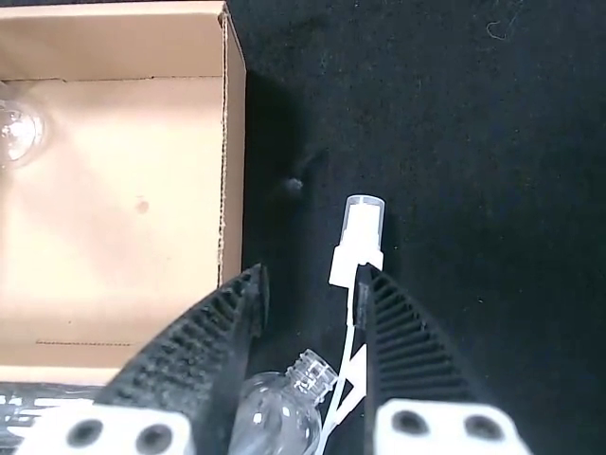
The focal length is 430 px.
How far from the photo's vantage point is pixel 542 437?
186 mm

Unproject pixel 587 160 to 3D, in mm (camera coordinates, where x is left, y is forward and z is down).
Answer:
(-136, 202, -29)

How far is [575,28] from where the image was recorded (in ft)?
0.695

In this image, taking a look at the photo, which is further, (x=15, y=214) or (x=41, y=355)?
(x=15, y=214)

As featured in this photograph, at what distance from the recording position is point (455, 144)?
0.680ft

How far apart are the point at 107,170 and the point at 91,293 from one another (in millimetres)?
61

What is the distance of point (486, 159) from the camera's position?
20.5cm

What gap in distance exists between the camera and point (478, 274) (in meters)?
0.197

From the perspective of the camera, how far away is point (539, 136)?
205mm

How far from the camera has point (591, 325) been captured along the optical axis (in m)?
0.191

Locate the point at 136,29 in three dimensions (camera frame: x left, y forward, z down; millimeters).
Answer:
(68, 183, -82)

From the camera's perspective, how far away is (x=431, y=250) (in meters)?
0.200

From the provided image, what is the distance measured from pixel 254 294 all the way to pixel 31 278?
147 mm

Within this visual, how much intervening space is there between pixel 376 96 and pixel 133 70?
122mm

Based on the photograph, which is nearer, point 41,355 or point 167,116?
point 41,355

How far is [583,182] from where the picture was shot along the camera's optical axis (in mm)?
200

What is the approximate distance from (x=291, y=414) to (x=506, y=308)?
4.19 inches

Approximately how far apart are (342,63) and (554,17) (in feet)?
0.353

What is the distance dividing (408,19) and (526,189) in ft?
0.337

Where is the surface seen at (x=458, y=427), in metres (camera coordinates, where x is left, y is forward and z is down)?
(-0.029, 0.076, 0.036)
